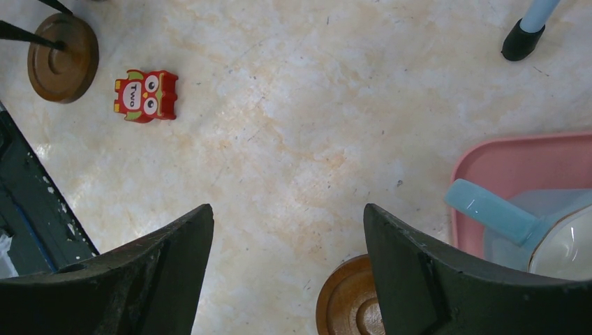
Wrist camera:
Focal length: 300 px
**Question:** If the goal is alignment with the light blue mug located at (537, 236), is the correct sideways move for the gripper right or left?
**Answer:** right

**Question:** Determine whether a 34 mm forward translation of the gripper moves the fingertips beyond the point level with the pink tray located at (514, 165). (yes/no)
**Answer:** No.

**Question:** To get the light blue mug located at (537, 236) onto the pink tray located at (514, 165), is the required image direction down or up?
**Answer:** up

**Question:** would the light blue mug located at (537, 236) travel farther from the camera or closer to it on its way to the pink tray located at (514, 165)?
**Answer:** farther

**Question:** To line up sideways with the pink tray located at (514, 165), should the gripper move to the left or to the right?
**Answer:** right

